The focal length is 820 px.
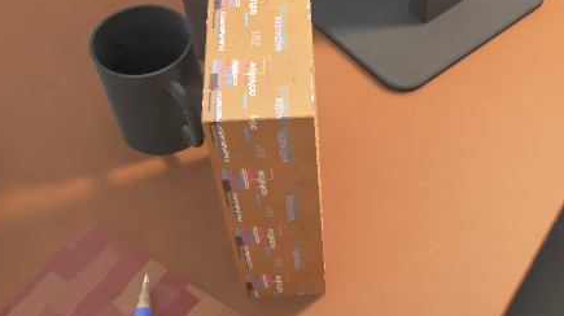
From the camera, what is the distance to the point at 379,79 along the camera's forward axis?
31.48 inches

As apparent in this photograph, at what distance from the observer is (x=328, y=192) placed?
2.396 feet

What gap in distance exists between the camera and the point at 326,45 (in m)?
0.839

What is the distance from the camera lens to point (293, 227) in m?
0.587

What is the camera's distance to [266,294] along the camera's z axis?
26.32 inches

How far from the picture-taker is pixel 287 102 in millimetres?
497

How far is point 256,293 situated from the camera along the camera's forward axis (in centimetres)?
66.6

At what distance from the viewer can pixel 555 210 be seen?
2.298ft
